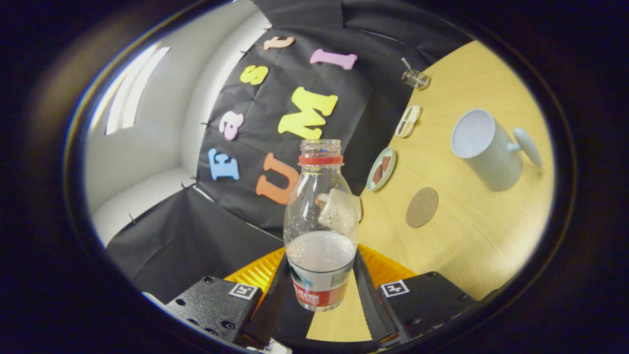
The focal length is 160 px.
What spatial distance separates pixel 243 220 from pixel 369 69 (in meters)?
1.47

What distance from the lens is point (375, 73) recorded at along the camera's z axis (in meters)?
0.67

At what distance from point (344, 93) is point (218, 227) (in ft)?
4.28

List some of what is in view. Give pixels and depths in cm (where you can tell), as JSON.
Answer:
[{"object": "little clear glass container", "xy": [415, 77]}, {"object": "small oval dish", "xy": [408, 121], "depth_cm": 53.8}, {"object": "handle", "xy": [527, 147]}, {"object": "red-and-white label", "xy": [320, 288], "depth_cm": 10.4}, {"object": "round brown-grey coaster", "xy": [422, 207], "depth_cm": 29.9}, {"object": "light wooden round table", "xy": [471, 246]}]

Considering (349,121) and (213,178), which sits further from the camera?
(213,178)

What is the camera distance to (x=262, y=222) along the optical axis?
1.07 metres

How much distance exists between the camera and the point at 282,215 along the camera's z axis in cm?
101.3

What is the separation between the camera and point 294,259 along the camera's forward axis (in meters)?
0.10

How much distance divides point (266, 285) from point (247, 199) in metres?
1.13

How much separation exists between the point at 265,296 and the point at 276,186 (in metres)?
0.96

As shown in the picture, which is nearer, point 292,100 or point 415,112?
point 415,112

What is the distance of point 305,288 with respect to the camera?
108mm

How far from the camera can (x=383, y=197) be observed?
0.52 m

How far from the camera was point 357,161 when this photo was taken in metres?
0.83

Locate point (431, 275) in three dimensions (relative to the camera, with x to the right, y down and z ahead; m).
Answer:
(0.069, 0.065, 0.064)

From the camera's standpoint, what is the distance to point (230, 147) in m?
1.04

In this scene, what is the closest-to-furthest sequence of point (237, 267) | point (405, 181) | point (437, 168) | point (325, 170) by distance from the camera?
point (325, 170) < point (437, 168) < point (405, 181) < point (237, 267)

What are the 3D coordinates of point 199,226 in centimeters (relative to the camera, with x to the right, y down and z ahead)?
(-89.4, 37.2, 92.7)
